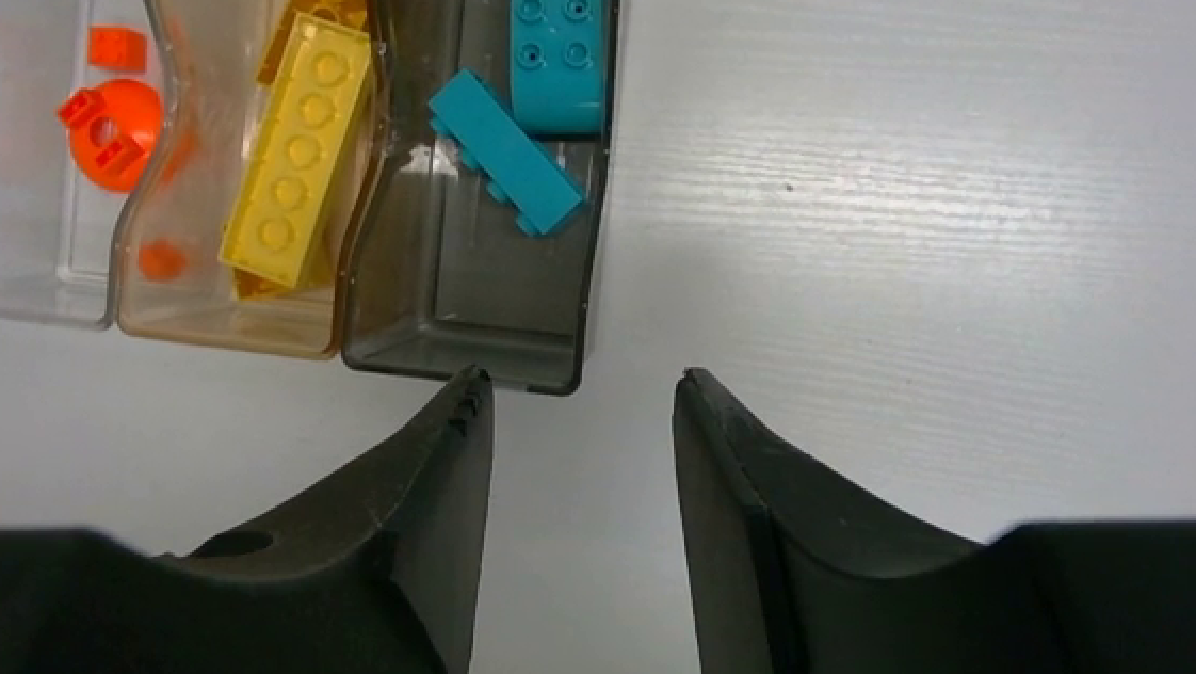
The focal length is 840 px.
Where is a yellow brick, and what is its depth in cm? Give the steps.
Location: (271, 239)
Edge pixels: (260, 275), (342, 26)
Size in the image = √((342 − 260)² + (275 − 26)²) = 262 px
Real size ≈ 9.5 cm
Depth = focal length × real size ÷ size in the image = 840 × 9.5 ÷ 262 = 30.5 cm
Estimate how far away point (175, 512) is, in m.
0.35
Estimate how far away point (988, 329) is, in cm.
31.0
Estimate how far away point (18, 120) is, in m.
0.33
